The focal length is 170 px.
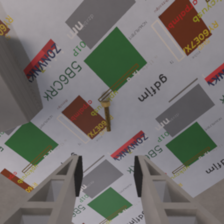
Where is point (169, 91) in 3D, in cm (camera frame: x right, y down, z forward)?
(7.2, -2.5, 21.9)

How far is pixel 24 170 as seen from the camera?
250 millimetres

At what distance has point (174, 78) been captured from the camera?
8.41 inches

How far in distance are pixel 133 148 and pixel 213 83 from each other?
5.22 inches

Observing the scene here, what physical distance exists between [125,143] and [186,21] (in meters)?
0.164

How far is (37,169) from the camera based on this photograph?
25.1cm

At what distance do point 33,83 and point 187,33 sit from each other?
7.43 inches

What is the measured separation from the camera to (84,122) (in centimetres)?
22.8

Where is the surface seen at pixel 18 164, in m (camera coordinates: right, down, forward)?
(-0.136, 0.077, 0.246)

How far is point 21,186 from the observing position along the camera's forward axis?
260 mm

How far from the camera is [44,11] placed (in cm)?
18.1

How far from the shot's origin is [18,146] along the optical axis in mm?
236

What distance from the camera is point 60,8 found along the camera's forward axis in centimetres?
18.1
